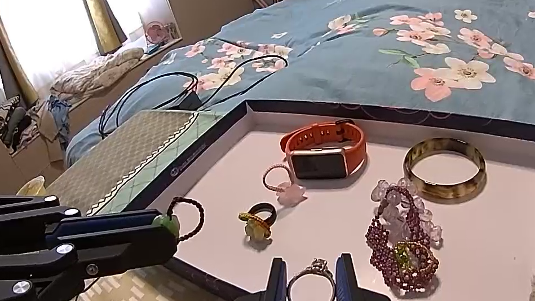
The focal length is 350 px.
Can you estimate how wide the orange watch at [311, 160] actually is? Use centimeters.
6.2
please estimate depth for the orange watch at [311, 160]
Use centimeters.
26.0
